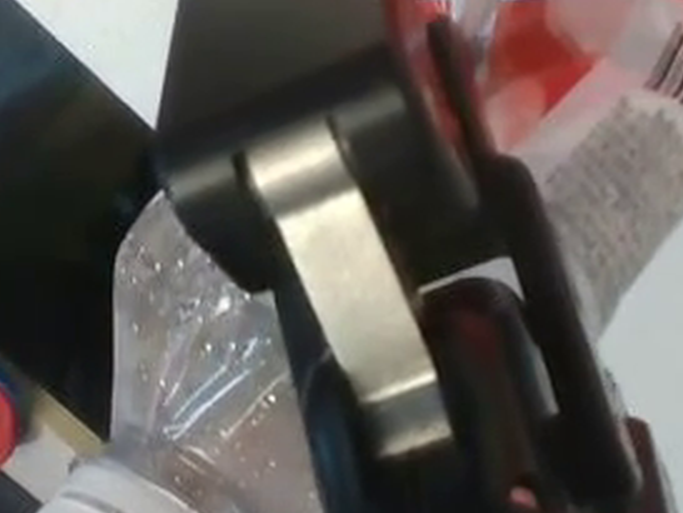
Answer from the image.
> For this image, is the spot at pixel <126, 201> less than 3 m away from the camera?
Yes.
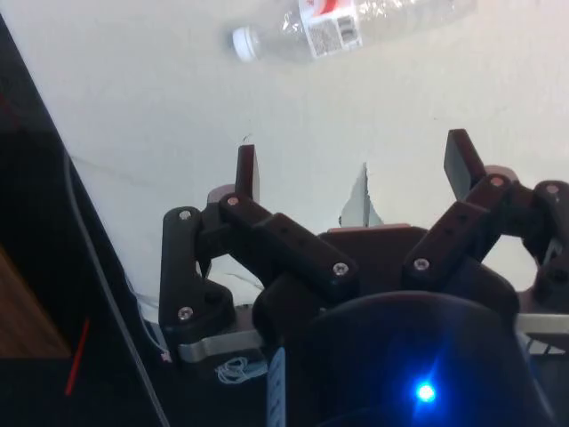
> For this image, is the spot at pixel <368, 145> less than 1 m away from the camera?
Yes.
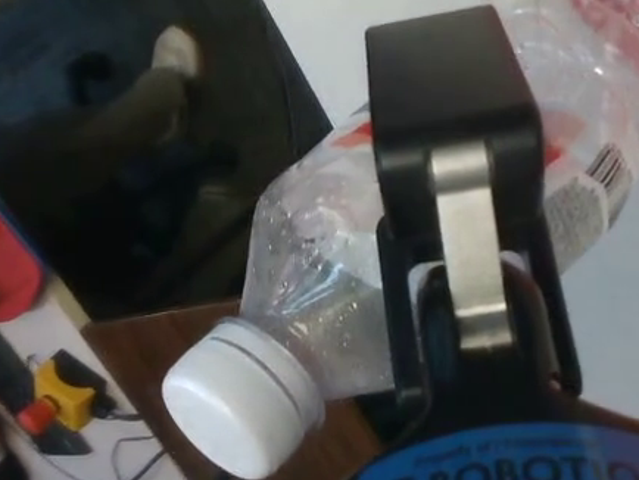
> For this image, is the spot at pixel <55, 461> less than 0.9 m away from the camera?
No.
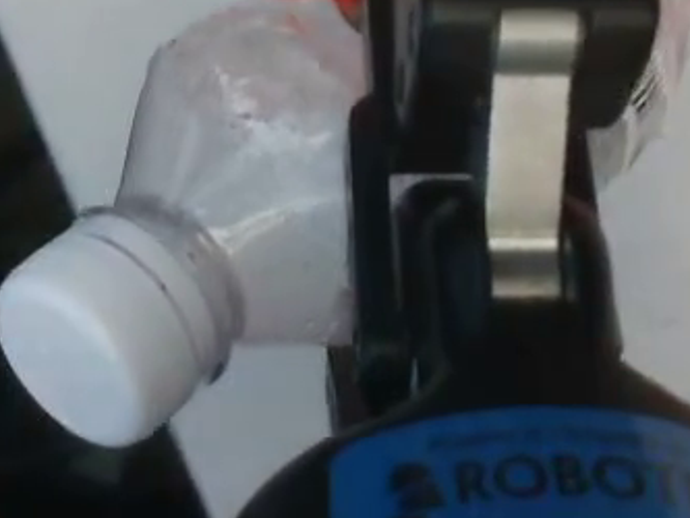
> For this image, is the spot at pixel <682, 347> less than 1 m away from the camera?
Yes.
